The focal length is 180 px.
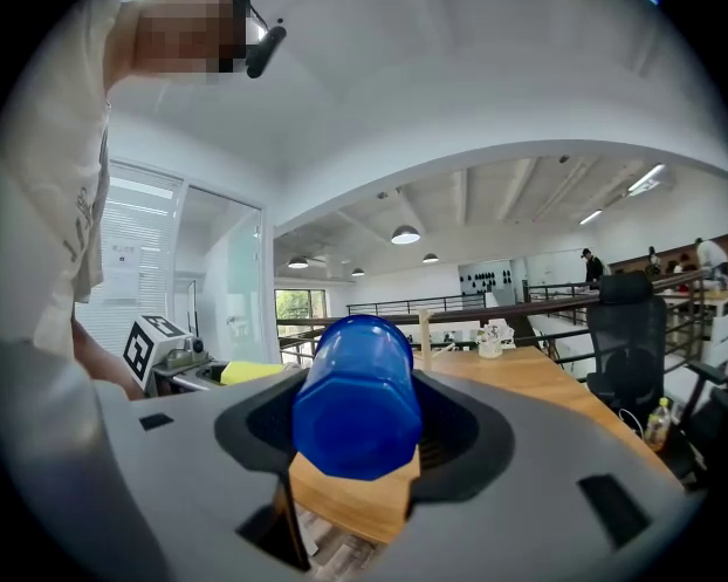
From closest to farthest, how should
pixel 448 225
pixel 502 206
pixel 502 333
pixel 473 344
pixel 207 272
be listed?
pixel 502 333 < pixel 473 344 < pixel 207 272 < pixel 502 206 < pixel 448 225

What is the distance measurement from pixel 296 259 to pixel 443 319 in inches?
157.84

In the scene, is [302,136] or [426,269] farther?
[426,269]

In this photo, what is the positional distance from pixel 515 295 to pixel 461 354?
728.1 cm

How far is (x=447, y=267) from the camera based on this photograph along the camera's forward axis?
21.245ft

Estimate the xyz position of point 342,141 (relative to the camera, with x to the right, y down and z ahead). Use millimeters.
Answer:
(-252, -1712, 1628)

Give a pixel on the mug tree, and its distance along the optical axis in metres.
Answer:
(424, 336), 0.402 metres

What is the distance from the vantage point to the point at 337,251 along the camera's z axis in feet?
20.779

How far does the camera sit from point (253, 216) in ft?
6.202

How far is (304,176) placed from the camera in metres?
1.890

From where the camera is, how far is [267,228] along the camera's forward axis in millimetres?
1949

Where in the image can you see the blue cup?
[354,395]

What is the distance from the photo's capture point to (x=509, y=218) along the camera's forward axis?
4821mm

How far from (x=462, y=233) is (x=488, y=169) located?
10.904 feet

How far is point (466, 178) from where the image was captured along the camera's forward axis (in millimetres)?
3308

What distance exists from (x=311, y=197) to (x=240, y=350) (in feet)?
6.291

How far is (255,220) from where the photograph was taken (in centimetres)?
192.3

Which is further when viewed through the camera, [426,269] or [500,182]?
[426,269]

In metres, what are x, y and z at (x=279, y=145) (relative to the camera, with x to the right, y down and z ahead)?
(-1.304, -2.205, 2.054)
